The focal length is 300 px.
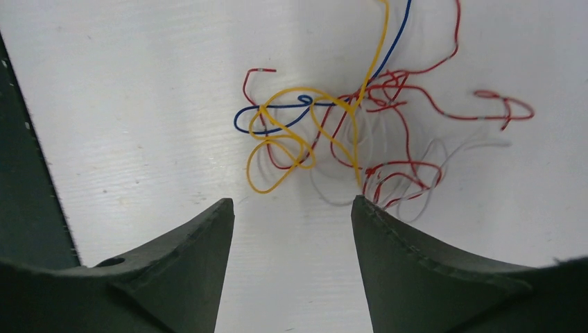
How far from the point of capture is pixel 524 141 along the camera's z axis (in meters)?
0.192

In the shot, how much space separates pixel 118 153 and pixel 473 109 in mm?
251

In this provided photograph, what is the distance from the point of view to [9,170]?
238 millimetres

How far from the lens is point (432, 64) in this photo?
18.6 centimetres

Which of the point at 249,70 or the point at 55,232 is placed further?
the point at 55,232

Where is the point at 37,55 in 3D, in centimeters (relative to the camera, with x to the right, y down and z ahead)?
(-18.2, -8.1, 21.1)

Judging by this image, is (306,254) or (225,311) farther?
(225,311)

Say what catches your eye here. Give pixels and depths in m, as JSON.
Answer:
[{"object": "knot", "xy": [326, 132], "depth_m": 0.204}]

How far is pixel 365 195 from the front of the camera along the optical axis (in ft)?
0.697

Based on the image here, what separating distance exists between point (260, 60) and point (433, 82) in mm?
112

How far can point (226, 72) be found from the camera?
0.657 feet

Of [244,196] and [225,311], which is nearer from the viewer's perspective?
[244,196]

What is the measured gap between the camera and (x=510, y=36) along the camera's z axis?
0.177 metres

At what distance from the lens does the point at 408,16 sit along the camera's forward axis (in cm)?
18.0

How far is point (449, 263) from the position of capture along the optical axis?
7.0 centimetres

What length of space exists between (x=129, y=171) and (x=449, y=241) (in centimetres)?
24.4

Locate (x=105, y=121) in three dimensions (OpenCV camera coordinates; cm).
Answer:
(-13.9, -3.5, 21.8)

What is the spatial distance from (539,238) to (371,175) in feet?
0.415
